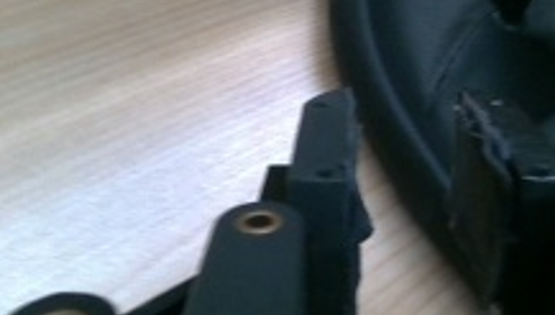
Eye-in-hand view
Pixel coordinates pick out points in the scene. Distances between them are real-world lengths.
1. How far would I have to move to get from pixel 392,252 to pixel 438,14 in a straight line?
I'd say 0.078 m.
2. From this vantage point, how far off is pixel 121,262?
I'd say 0.151 m.
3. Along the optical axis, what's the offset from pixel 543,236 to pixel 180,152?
Close to 0.086 m.
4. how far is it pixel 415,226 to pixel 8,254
Close to 0.109 m.
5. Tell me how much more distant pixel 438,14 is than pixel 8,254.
The gap is 0.027 m.
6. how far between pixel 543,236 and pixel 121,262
Best guess: 0.108 m.
